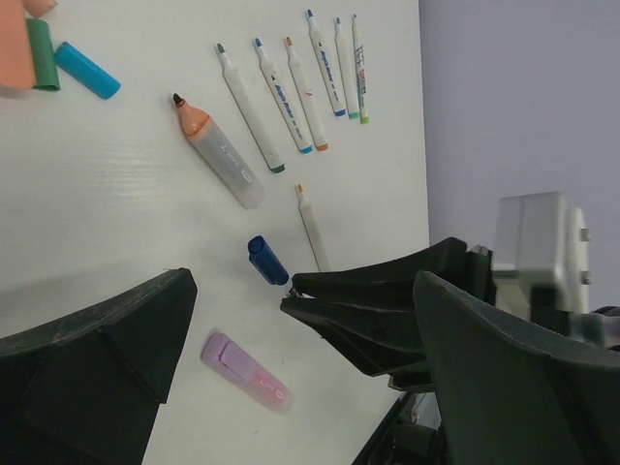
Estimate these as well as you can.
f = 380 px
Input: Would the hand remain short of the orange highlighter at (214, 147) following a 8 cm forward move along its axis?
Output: Yes
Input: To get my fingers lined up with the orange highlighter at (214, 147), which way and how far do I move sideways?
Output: Left 6.7 cm
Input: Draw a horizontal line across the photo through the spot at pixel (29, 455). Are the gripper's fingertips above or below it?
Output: Above
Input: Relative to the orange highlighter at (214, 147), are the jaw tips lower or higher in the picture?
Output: Lower
